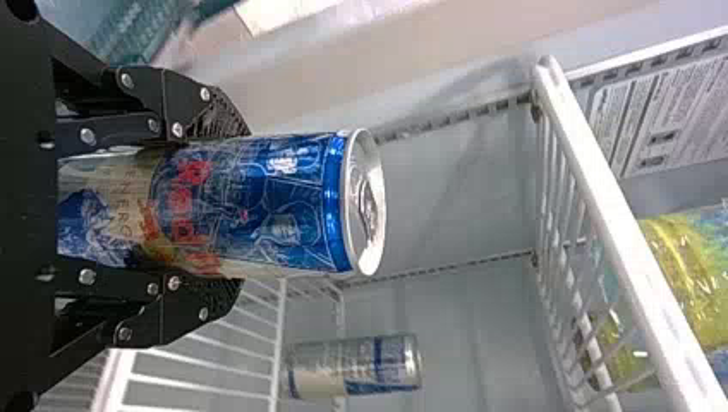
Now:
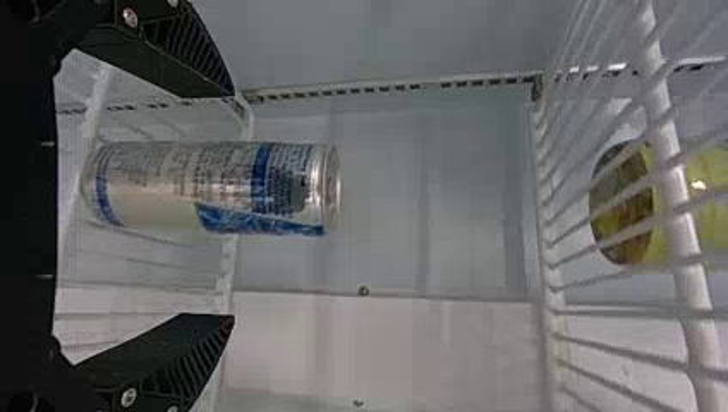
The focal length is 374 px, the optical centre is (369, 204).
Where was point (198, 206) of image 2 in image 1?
[345, 382]
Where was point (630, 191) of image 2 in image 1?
[581, 350]
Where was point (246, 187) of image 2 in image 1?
[371, 367]
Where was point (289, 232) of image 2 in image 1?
[397, 391]
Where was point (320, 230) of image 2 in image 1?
[415, 387]
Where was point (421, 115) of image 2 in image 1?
[460, 282]
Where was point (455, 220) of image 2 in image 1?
[500, 359]
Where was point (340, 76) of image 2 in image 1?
[402, 267]
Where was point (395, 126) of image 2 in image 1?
[443, 292]
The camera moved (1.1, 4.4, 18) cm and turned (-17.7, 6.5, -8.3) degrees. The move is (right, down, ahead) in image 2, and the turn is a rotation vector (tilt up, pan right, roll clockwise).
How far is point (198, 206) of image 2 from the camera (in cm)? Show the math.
Same point in image 1: (345, 382)
Lens distortion: small
With the camera's turn undone = (345, 382) rotated by (17.7, -6.5, 8.3) degrees = (290, 249)
Parallax in x = 290 − 198 = 92 px
Pixels from centre = 290 − 369 = -79 px
Depth = (focal length × move right − pixels from centre × move ahead) ÷ parallax = (374 × 1.1 − (-79) × 18) ÷ 92 = (411.4 − (-1422)) ÷ 92 = 1833.4 ÷ 92 = 19.9 cm
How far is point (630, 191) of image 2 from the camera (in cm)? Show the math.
Same point in image 1: (581, 350)
Lens distortion: small
With the camera's turn undone = (581, 350) rotated by (17.7, -6.5, 8.3) degrees = (503, 246)
Parallax in x = 503 − 630 = -127 px
Pixels from centre = 503 − 369 = 134 px
Depth = (focal length × move right − pixels from centre × move ahead) ÷ parallax = (374 × 1.1 − 134 × 18) ÷ (-127) = (411.4 − 2412) ÷ (-127) = -2000.6 ÷ (-127) = 15.8 cm
